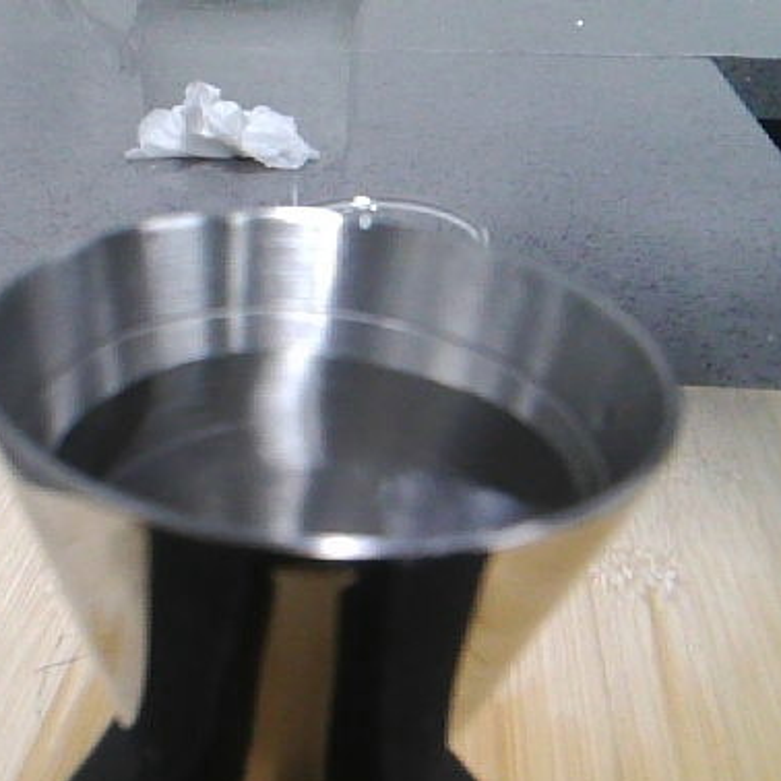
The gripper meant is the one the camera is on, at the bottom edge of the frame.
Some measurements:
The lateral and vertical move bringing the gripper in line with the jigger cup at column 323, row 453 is 0.2 inches right and 1.6 inches up.
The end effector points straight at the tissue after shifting 0.9 inches left and 1.9 inches up.
